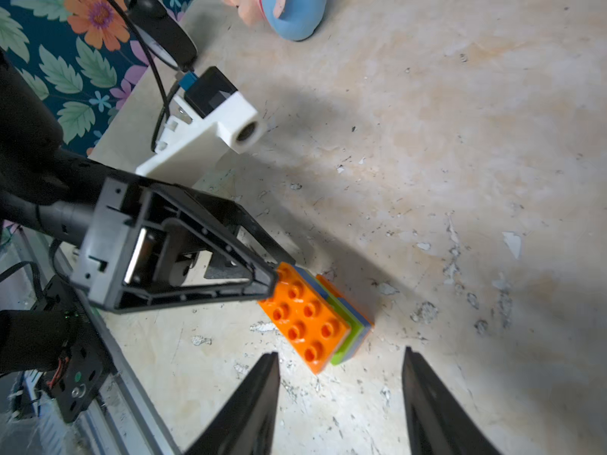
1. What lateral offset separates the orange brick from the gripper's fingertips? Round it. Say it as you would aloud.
Left: two centimetres.
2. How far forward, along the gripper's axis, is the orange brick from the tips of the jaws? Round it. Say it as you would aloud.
Five centimetres.
